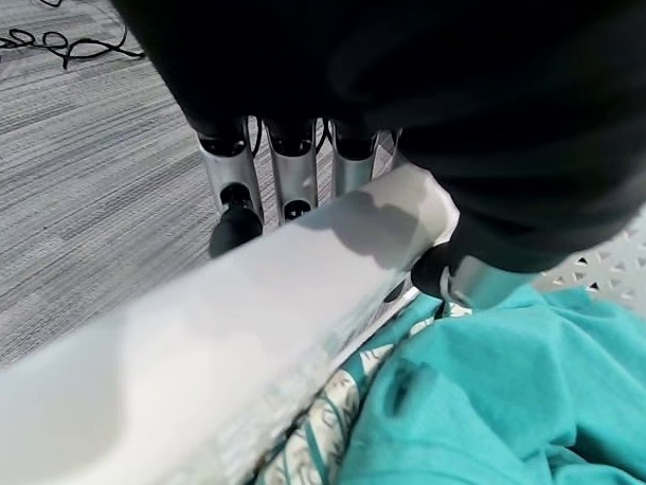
> depth from camera for the surface at <34, 334>
Reply in plain English.
Somewhere near 49.8 centimetres.
> the depth at the surface at <227, 391>? Reply in plain English.
Around 6.9 centimetres.
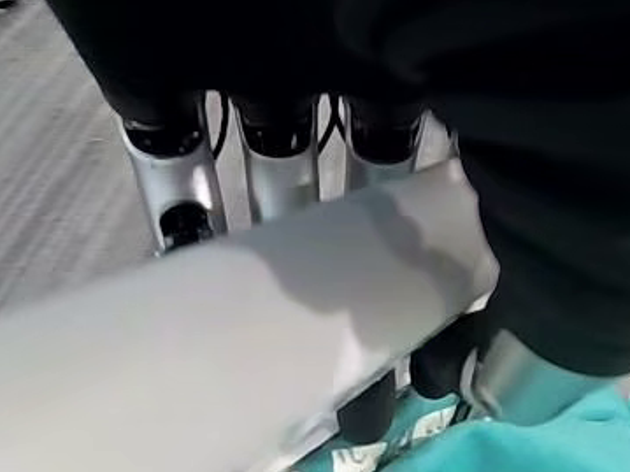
> depth from camera for the surface at <244, 271>
Reply in plain English.
Somewhere near 7.6 centimetres.
> the depth at the surface at <95, 427>? Reply in plain English.
Around 6.1 centimetres.
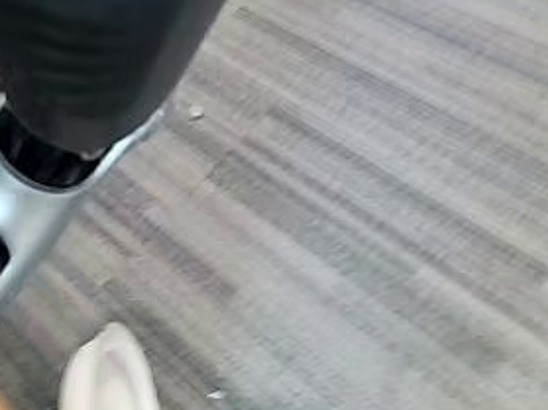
> depth from camera for the surface at <132, 222>
Reply in plain English.
Somewhere near 67.9 centimetres.
> the depth at the surface at <350, 242>? Reply in plain English.
Around 65.3 centimetres.
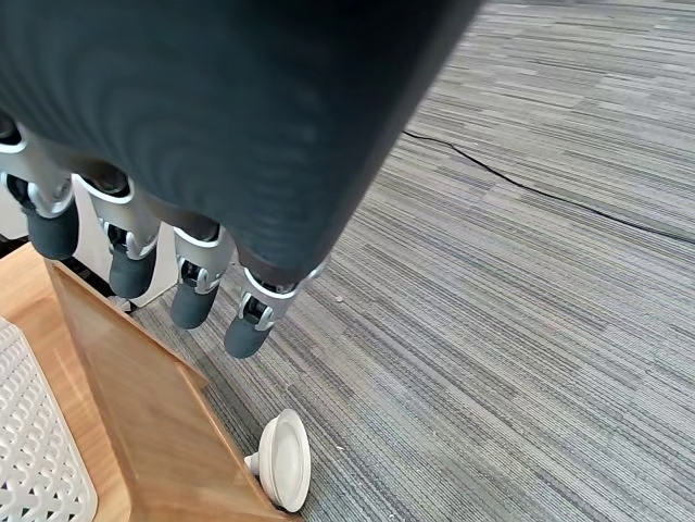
> depth from camera for the surface at <83, 92>
Reply in plain English.
Somewhere near 6.5 centimetres.
> the depth at the surface at <188, 150>? Reply in plain English.
Around 7.1 centimetres.
